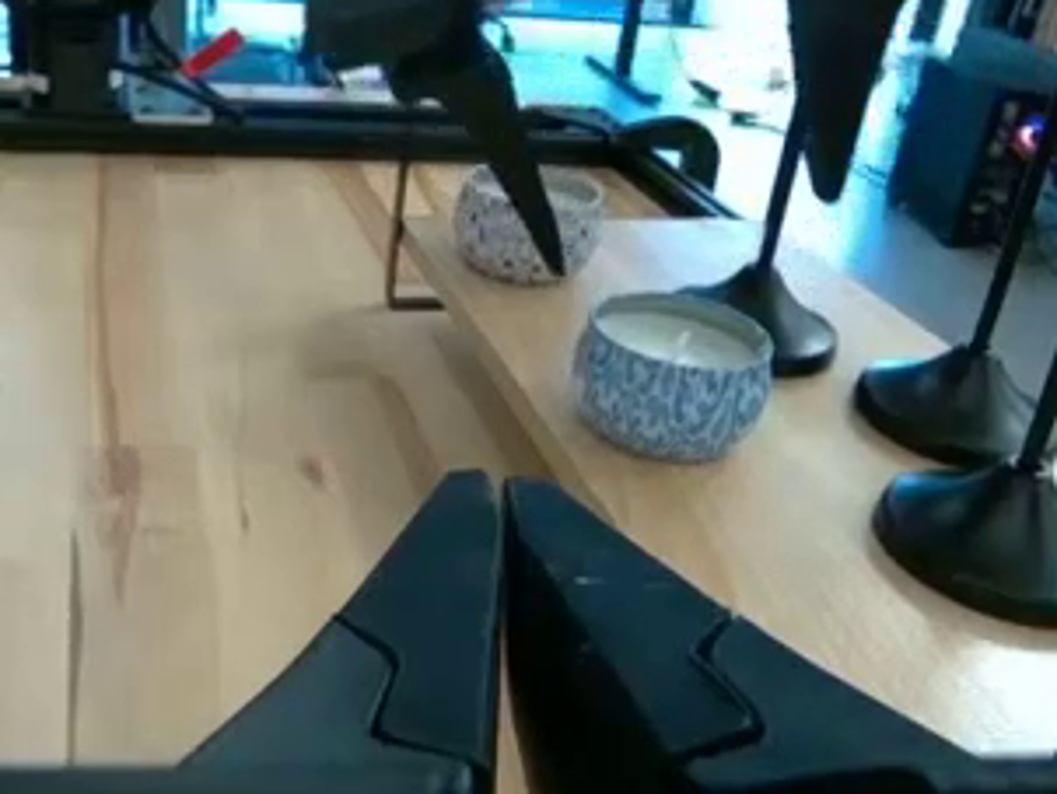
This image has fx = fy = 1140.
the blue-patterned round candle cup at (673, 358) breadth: 5.8 cm
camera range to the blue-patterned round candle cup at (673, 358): 36.6 cm
